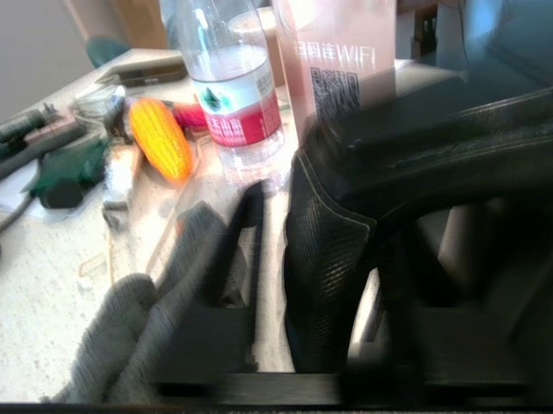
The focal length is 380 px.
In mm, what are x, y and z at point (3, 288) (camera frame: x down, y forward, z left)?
(72, 327, 238)

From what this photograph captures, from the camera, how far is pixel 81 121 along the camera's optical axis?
20.80 inches

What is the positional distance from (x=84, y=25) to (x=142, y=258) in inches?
73.86

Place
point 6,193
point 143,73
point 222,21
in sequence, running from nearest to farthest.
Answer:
point 222,21 → point 6,193 → point 143,73

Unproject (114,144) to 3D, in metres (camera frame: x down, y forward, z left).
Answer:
(-0.072, 0.433, 0.186)

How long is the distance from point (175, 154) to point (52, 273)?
159 millimetres

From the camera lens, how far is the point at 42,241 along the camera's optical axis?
1.197ft

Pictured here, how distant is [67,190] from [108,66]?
44.7cm

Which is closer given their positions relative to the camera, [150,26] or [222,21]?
[222,21]

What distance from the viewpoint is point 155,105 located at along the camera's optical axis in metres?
0.435

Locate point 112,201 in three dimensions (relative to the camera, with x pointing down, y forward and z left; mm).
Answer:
(-5, 348, 152)

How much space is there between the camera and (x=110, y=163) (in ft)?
1.276

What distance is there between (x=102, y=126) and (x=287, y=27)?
321mm

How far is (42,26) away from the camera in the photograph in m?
1.599

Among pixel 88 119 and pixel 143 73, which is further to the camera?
pixel 143 73

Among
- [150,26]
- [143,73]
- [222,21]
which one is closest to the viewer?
[222,21]

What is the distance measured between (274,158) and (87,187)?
219 mm

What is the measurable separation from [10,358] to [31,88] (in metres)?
1.681

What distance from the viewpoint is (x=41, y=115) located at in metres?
0.563

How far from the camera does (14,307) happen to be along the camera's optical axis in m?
0.309

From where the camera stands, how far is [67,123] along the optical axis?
52.4 centimetres

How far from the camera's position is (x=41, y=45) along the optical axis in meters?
1.605

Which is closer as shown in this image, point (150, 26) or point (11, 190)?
point (11, 190)
